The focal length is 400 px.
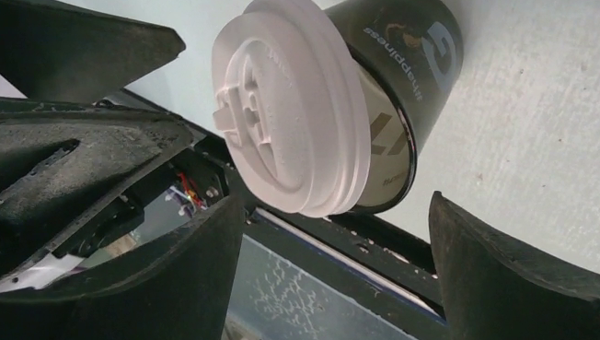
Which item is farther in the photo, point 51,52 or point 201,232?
point 51,52

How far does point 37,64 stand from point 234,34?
9.9 centimetres

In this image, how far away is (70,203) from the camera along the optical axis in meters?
0.152

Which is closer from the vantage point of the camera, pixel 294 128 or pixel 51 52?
pixel 294 128

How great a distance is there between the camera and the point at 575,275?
0.074 m

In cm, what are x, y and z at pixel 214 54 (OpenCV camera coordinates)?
(-3.5, -4.8, 16.9)

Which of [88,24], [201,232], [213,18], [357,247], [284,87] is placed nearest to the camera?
[201,232]

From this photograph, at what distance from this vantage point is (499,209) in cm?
24.5

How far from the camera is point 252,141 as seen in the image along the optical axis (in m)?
0.177

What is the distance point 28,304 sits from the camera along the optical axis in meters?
0.051

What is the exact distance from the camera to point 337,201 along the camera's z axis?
14.6 centimetres

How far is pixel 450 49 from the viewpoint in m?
0.172

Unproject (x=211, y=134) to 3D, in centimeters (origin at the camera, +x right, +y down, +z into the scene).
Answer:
(-9.2, -3.7, 42.8)

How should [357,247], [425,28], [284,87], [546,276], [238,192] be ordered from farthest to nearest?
[238,192], [357,247], [425,28], [284,87], [546,276]

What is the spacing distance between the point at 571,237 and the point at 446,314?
0.153m

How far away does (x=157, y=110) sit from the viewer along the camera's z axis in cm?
45.5

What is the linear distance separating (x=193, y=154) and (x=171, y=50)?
0.258m

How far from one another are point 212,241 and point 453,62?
0.434ft

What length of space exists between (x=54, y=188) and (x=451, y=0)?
0.612ft

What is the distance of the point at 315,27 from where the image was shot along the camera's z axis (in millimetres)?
126

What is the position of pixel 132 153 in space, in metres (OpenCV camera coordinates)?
(-0.058, -0.006, 0.145)

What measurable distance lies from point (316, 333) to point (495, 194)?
0.422 m

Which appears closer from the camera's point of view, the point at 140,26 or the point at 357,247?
the point at 140,26
